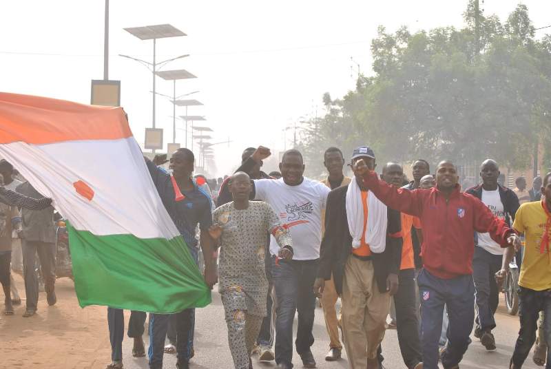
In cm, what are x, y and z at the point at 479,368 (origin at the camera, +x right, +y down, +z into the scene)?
(196, 177, 855)

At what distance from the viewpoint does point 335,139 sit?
76.1 meters

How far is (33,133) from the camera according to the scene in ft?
25.5

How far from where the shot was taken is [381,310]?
24.7ft

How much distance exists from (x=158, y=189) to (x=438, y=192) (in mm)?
2551

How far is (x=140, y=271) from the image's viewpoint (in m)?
7.44

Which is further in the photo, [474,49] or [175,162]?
[474,49]

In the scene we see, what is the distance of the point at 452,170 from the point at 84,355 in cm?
450

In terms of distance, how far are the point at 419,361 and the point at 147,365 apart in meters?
2.64

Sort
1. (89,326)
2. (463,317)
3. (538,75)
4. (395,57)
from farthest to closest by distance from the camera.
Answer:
(395,57) → (538,75) → (89,326) → (463,317)

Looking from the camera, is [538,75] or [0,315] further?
[538,75]

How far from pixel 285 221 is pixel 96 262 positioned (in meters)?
1.92

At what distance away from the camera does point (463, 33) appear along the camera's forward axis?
41.7 metres

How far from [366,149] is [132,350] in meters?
3.43

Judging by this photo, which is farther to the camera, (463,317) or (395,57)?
(395,57)

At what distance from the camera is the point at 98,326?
458 inches

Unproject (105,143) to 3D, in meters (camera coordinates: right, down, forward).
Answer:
(-1.50, -0.36, 7.86)

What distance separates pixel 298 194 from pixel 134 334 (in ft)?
7.34

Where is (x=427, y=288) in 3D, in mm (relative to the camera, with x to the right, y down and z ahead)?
(1223, 840, 7156)

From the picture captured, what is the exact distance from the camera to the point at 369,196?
25.0 ft

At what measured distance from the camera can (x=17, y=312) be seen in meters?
12.5

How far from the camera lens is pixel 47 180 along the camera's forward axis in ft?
25.1

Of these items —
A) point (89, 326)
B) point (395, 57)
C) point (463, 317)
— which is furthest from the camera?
point (395, 57)
